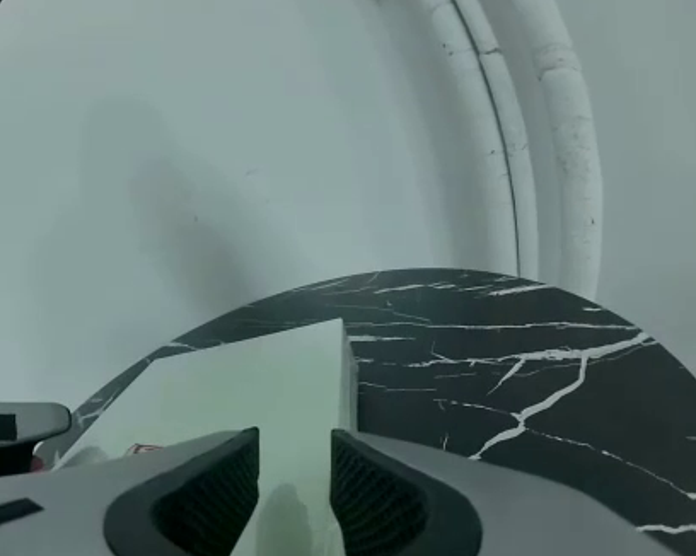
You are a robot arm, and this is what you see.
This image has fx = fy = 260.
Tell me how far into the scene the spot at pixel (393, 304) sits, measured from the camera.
About 0.365 meters.
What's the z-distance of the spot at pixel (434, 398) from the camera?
About 0.190 meters.
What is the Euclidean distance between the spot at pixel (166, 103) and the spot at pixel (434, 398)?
About 0.701 meters.
